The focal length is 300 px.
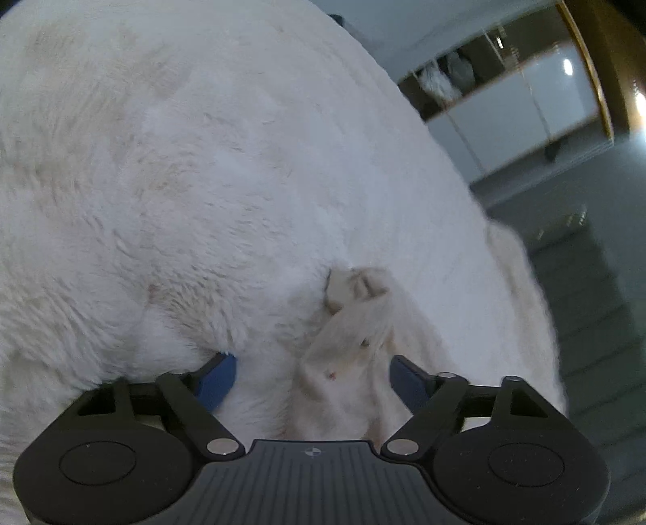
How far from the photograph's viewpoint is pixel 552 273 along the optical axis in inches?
50.60

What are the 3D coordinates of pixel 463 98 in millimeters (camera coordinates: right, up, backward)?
(971, 1227, -1549)

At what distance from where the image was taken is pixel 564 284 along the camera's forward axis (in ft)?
3.926

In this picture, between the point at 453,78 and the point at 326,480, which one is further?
the point at 453,78

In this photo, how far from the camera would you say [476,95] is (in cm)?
149.4

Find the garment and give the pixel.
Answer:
(347, 355)

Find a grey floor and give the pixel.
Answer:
(586, 283)

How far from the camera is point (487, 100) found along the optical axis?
148.5 centimetres

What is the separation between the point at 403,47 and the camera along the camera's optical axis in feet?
4.964

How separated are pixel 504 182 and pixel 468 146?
44.1cm

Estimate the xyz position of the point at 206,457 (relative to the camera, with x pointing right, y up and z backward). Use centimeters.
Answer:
(-2.5, -3.9, -5.7)

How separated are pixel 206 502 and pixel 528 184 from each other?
2465 millimetres

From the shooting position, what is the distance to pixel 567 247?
1.267 meters

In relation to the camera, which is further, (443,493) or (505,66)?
(505,66)

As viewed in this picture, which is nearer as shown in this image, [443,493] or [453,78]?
[443,493]

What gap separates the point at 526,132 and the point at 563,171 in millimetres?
406

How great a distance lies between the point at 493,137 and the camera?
1634 millimetres

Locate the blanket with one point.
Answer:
(182,182)

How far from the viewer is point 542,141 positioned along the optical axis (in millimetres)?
1507

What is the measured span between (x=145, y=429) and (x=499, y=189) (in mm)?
2478
